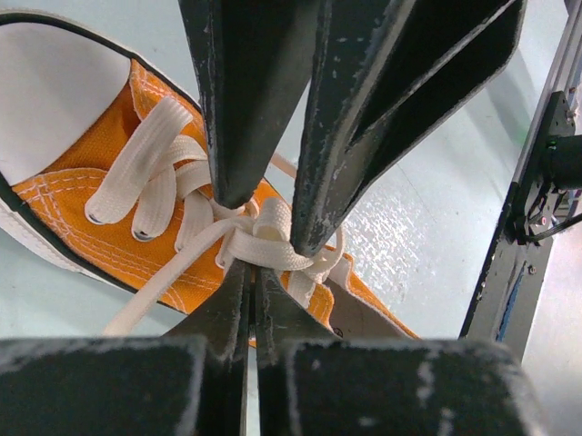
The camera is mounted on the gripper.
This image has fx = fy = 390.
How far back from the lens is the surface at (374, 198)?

Estimated at 29.3 cm.

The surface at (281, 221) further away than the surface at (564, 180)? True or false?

False.

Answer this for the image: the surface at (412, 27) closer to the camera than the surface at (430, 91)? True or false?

True.

